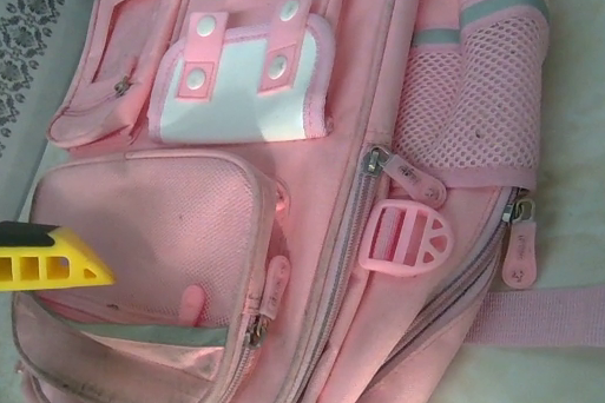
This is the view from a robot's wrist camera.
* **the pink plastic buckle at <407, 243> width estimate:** 38 millimeters.
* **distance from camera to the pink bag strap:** 187 millimeters.
